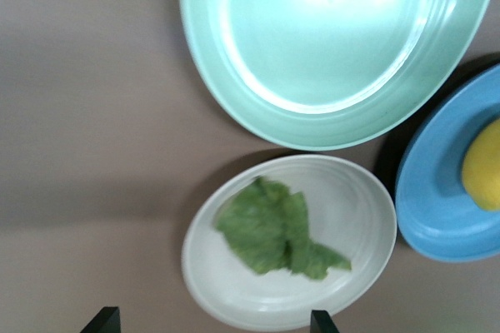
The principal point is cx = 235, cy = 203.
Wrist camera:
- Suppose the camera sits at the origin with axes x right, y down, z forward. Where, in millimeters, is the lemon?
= (208, -28, 272)
